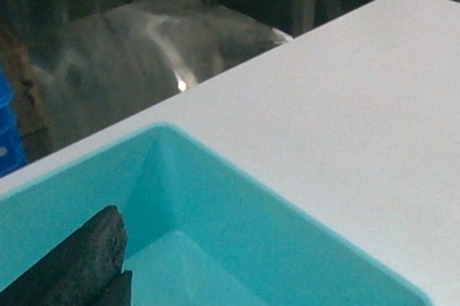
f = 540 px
Q: Given the gripper's current pointing direction, how far ahead of the fingertips is the blue box at 263,284?
A: 35.7 centimetres
B: 72.3 centimetres
C: 17.6 centimetres
A: C
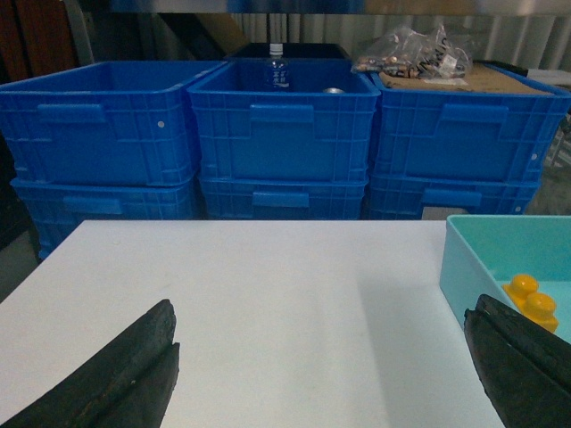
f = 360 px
Q: Given the gripper's current pointing direction, how far ahead of the fingertips is the box at 459,259?
A: 56.5 centimetres
B: 25.9 centimetres
A: B
